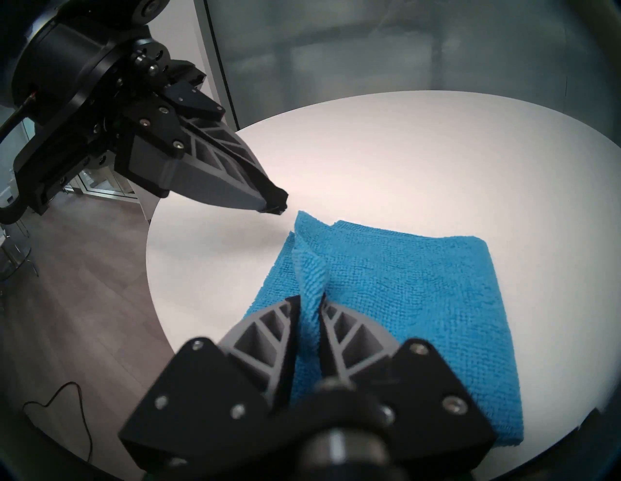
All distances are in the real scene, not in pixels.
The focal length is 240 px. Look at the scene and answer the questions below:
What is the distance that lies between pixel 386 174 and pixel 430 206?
7.5cm

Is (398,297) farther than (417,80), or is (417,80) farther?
(417,80)

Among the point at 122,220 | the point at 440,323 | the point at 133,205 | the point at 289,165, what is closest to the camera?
the point at 440,323

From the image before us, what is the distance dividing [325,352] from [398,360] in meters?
0.03

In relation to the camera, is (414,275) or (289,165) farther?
(289,165)

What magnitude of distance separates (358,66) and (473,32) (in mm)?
413

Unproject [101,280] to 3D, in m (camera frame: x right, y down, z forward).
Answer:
(-1.337, 0.298, 1.340)

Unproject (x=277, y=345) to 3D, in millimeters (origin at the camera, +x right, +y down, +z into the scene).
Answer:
(-10, 35, 73)

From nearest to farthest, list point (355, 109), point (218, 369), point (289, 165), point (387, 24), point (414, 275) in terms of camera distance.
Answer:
point (218, 369) < point (414, 275) < point (289, 165) < point (355, 109) < point (387, 24)

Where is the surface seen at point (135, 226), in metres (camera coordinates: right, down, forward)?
(-1.415, -0.067, 1.806)

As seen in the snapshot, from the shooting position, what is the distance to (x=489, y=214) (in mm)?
179

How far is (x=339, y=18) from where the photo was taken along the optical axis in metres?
0.72

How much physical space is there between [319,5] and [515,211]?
96.3 centimetres

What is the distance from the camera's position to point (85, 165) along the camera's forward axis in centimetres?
9.0

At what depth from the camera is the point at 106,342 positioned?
3.215 ft

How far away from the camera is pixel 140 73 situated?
9.4 centimetres

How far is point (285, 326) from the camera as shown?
0.08 metres

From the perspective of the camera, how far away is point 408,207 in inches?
8.01

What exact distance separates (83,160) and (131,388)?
3.786ft

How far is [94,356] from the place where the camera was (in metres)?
0.92

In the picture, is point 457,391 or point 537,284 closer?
point 457,391

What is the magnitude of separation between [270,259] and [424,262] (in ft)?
0.35

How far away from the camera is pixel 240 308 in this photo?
146 millimetres
